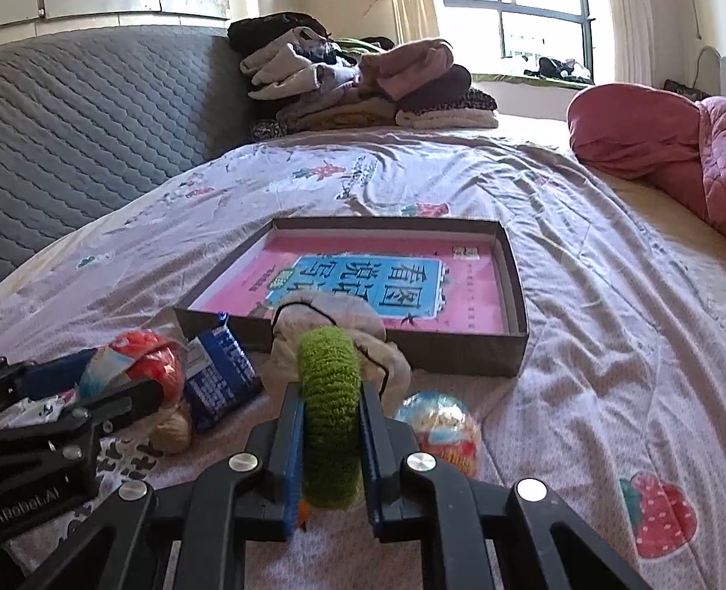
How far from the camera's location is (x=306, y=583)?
137 millimetres

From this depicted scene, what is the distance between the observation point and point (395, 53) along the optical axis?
112.2 cm

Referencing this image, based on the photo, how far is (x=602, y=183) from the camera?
556 millimetres

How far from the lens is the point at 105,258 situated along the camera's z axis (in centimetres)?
47.5

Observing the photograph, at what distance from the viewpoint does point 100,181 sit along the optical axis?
71.9 centimetres

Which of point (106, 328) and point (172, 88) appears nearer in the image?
point (106, 328)

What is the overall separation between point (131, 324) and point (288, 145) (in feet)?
2.708

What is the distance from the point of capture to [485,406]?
22.6 cm

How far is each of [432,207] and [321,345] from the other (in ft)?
1.519

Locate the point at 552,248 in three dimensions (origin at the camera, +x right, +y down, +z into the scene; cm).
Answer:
(23.4, -5.7, 40.0)

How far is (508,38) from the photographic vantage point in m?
2.594

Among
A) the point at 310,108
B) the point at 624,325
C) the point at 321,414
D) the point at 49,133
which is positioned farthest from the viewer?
the point at 310,108

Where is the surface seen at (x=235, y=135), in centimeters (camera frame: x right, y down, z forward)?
(-48.8, -63.0, 126.3)

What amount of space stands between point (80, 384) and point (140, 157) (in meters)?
0.970

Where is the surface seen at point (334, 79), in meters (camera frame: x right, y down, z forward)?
(-0.098, -0.852, 1.249)

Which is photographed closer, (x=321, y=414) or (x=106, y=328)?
(x=321, y=414)

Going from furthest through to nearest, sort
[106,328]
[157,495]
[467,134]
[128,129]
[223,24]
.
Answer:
1. [223,24]
2. [467,134]
3. [128,129]
4. [106,328]
5. [157,495]

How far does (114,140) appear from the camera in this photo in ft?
2.449

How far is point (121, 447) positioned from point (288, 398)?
198mm

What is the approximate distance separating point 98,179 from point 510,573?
1024mm

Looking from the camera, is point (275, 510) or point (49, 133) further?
point (49, 133)

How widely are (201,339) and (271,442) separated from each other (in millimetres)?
177

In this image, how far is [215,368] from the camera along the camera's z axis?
23.0 cm
